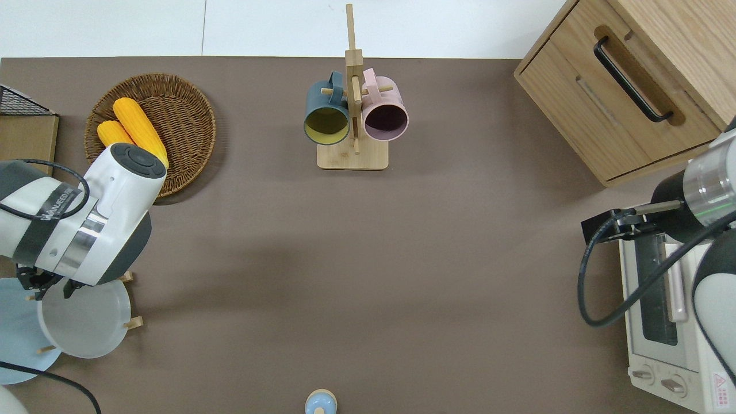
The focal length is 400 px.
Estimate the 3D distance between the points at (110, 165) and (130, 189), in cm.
3.7
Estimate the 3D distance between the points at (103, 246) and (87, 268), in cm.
3.0
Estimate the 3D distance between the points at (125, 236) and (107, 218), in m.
0.027
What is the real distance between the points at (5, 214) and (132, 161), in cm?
13.4
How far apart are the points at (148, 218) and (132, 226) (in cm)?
4.0
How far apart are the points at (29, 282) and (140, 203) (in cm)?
27.4
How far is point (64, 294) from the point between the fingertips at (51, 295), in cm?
1.7
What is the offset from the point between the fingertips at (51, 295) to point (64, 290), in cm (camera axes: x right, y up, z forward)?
1.3, 0.5, 1.2
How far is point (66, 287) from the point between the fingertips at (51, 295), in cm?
2.6
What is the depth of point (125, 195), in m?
0.479
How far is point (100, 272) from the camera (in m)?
0.454
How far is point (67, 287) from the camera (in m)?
0.676
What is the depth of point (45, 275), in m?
0.623
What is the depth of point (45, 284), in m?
0.618
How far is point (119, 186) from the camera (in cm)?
47.7
